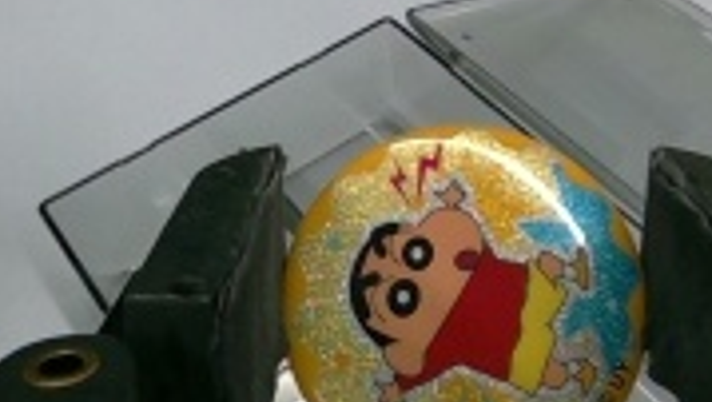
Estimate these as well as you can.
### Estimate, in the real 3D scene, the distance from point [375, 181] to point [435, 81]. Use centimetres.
around 18.7 cm

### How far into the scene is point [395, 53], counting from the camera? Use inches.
around 11.2 in

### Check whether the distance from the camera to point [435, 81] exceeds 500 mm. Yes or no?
no

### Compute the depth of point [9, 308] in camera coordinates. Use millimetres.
around 273 mm

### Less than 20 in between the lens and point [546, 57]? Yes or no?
yes

